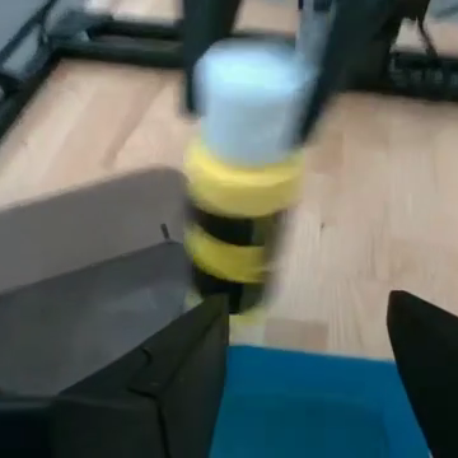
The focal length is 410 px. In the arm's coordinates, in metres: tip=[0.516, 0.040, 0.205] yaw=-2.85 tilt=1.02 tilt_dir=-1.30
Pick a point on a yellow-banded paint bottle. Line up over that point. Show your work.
Yellow-banded paint bottle: pixel (252, 76)
Going straight down, the gripper lands at: (276, 453)
Offset right in the image ≈ -0.014 m
Offset up in the image ≈ 0.032 m
Image right, in the arm's axes = (cos(yaw), sin(yaw)) = (cos(-2.85), sin(-2.85)) = (-0.958, -0.287)
Image up, in the arm's axes = (-sin(yaw), cos(yaw)) = (0.287, -0.958)
Move = offset right × image right + offset up × image up = -0.014 × (-0.958, -0.287) + 0.032 × (0.287, -0.958) = (0.023, -0.027) m
Target = tip + move = (0.516, 0.040) + (0.023, -0.027) = (0.539, 0.013) m
Length of the move = √(0.023² + (-0.027)²) = 0.035 m
Lined up to begin with (within 0.02 m)? 0.035 ≥ 0.02, so no
